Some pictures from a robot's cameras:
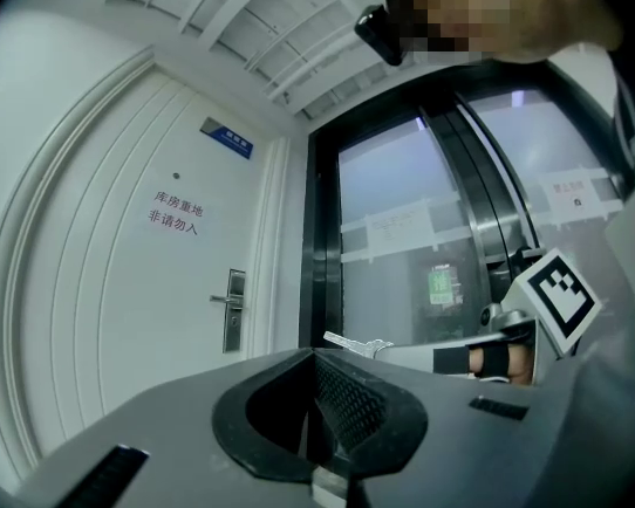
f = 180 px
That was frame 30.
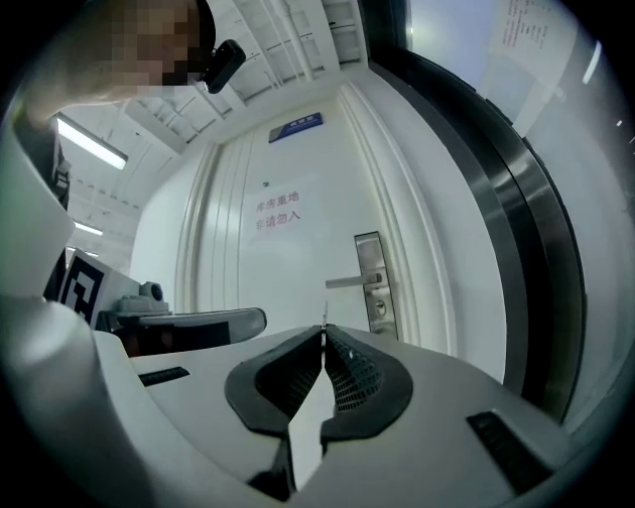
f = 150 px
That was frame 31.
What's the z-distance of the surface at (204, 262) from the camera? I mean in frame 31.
Around 0.52 meters.

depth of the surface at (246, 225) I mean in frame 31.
About 0.49 meters from the camera.

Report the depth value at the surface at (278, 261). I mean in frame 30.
It's roughly 0.77 meters from the lens.

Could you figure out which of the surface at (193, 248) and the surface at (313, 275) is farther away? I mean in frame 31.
The surface at (193, 248) sits farther back.

